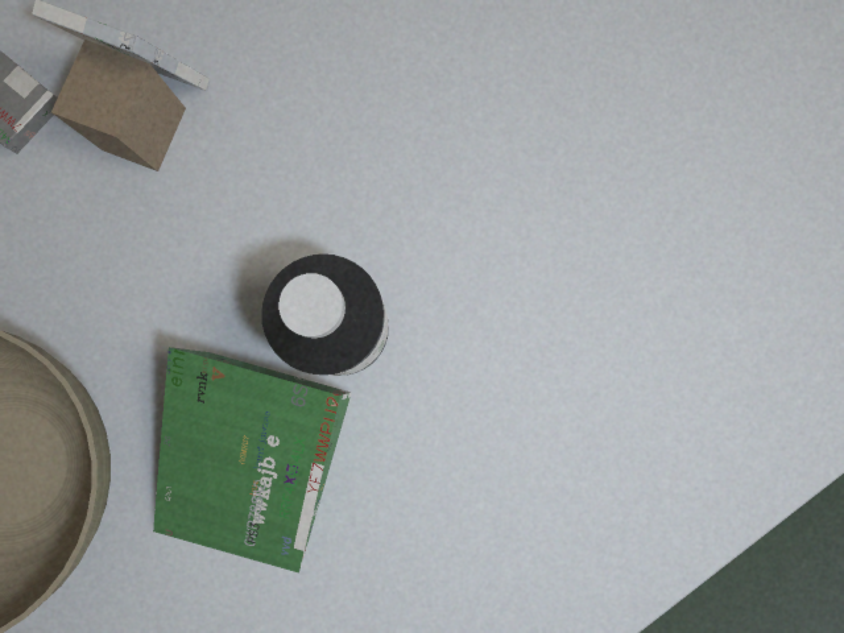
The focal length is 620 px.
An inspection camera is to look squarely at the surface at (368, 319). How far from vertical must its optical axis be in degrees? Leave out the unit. 54
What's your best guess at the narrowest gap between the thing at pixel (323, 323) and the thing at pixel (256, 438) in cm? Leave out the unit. 0.8
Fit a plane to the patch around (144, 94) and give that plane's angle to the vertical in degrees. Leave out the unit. 1
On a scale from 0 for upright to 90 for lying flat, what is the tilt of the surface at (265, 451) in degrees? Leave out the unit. 59
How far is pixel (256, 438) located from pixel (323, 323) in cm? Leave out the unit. 11.8
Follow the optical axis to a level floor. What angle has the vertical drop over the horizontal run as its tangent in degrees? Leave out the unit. 84
